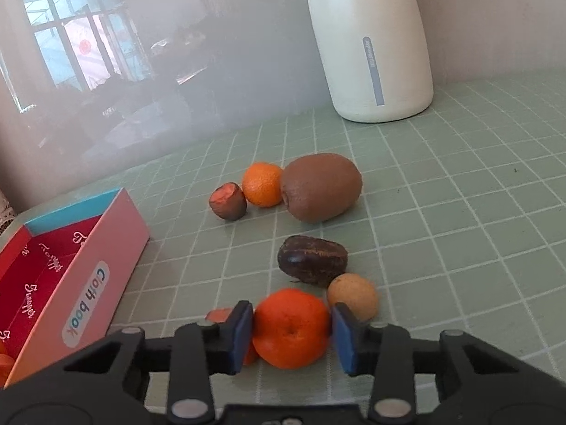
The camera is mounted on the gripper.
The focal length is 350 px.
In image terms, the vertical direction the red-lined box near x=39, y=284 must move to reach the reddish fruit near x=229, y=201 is up.
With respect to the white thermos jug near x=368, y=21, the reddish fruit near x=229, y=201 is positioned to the left in the frame.
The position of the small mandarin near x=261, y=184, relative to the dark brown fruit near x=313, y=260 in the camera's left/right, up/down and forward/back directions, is 3.6 cm to the left, 5.4 cm up and 9.2 cm forward.
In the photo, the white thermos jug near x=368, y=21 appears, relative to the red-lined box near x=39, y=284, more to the right.
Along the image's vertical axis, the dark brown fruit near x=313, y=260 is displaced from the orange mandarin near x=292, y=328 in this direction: up.
